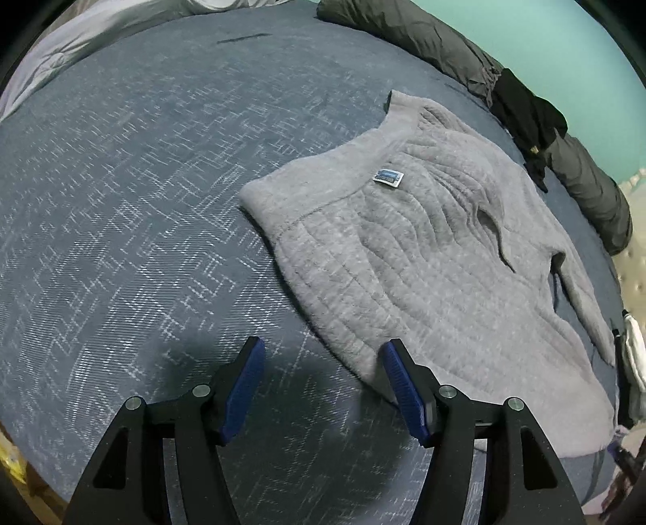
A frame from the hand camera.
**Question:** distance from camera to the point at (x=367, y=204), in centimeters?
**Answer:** I'd say 17 centimeters.

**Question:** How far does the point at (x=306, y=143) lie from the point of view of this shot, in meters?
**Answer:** Maybe 0.18 meters.

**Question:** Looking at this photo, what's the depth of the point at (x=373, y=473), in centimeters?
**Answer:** Roughly 10 centimeters.

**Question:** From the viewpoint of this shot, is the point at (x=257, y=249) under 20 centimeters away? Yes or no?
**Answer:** Yes

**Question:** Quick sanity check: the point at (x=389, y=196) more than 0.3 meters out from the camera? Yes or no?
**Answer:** No

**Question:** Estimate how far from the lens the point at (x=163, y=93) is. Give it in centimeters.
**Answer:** That's 17 centimeters.

